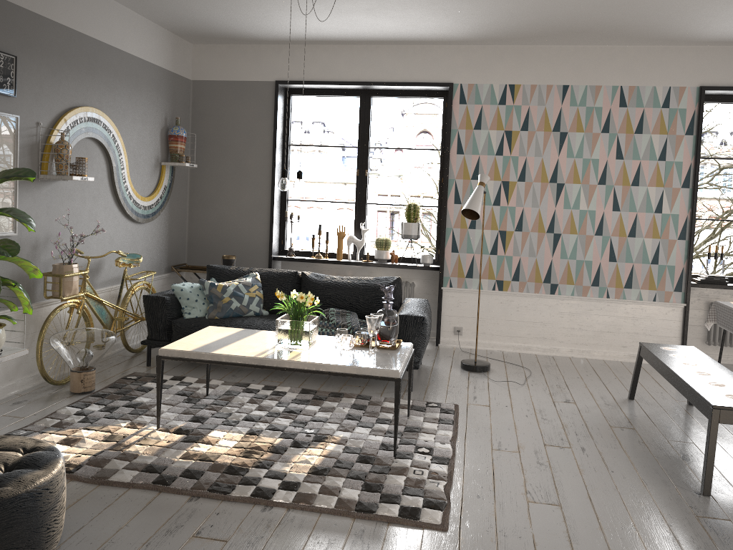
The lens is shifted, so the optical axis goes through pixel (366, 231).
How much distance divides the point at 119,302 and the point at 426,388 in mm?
2607

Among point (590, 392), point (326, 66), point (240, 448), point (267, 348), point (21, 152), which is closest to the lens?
point (240, 448)

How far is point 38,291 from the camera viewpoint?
456 cm

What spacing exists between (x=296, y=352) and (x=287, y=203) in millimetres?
3262

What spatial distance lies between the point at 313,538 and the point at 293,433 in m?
1.14

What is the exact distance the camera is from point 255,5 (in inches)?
206

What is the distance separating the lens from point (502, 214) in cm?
625

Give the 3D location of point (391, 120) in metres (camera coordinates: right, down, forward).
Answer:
(1.46, -6.55, 37.40)

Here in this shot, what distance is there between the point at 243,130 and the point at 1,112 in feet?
9.24

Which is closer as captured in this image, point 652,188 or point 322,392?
point 322,392

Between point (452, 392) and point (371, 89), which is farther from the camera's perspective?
point (371, 89)

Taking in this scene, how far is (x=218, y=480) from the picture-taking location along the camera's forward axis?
123 inches

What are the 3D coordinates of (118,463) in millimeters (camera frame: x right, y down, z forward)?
(-1281, 1198, 3271)

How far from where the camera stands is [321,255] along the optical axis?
6.67 m

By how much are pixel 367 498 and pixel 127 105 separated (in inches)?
160

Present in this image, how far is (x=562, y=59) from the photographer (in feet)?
20.0

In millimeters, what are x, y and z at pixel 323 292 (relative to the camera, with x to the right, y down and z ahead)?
(-370, 519, 5404)

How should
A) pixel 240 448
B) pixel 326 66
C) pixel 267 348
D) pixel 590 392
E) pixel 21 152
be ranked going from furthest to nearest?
pixel 326 66
pixel 590 392
pixel 21 152
pixel 267 348
pixel 240 448

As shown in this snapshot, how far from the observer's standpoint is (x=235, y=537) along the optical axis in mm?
2660

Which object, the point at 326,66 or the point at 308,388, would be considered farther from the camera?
the point at 326,66

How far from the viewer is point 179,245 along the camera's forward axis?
21.9ft

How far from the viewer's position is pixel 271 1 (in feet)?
16.7

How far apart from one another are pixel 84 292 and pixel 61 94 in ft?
4.83
